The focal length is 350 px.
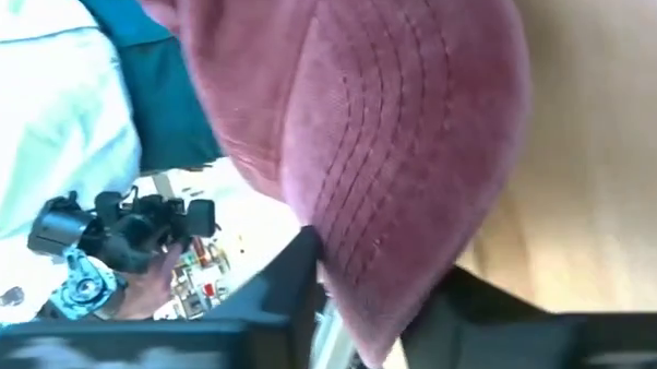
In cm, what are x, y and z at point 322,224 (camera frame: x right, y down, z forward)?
(-0.2, 1.1, 10.0)

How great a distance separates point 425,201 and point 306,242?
0.032 m

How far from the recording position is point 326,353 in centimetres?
22.0

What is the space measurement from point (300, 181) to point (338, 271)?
32 mm

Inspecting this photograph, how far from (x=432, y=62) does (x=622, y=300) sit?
76 millimetres

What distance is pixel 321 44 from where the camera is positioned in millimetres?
103

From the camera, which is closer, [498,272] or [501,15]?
[501,15]

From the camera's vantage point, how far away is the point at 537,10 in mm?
84

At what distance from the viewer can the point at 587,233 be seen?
3.54 inches

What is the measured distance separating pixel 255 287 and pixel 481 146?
5.3cm

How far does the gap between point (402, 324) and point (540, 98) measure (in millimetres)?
65

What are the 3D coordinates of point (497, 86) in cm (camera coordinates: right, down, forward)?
(3.3, -1.9, 7.0)

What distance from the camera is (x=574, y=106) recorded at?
8.4 centimetres

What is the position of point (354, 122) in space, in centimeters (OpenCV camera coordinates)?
(0.7, -1.6, 9.3)

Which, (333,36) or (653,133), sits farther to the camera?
(333,36)

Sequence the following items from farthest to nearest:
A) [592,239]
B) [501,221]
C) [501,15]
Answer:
[501,221]
[592,239]
[501,15]

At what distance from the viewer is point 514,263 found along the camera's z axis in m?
0.114

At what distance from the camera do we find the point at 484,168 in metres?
0.072

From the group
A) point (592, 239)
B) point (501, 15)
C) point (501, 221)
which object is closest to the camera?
point (501, 15)

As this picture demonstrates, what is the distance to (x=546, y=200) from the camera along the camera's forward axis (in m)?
0.097

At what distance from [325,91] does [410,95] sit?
0.099 feet

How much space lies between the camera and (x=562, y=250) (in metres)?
0.098
